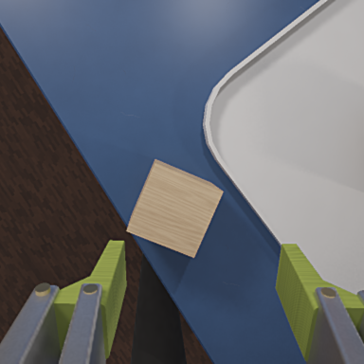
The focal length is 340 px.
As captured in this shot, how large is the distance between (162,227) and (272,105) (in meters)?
0.158

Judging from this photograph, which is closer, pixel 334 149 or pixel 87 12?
pixel 87 12

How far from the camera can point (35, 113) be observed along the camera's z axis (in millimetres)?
1039

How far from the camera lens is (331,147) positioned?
13.21 inches

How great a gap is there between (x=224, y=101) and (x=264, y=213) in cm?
11.6

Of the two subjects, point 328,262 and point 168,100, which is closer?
point 168,100

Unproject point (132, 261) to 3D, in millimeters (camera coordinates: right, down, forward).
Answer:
(-162, 258, 1117)

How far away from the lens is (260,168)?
1.090ft

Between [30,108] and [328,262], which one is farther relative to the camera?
[30,108]

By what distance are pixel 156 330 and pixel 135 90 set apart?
41.4 cm

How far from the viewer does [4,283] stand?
1093mm

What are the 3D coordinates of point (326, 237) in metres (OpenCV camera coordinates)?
(0.146, 0.056, 0.346)

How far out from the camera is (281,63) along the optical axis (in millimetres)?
322

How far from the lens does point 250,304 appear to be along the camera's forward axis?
1.153 feet

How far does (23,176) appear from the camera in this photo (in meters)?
1.058

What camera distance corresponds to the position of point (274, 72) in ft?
1.058

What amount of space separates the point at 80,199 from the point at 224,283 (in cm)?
82.1
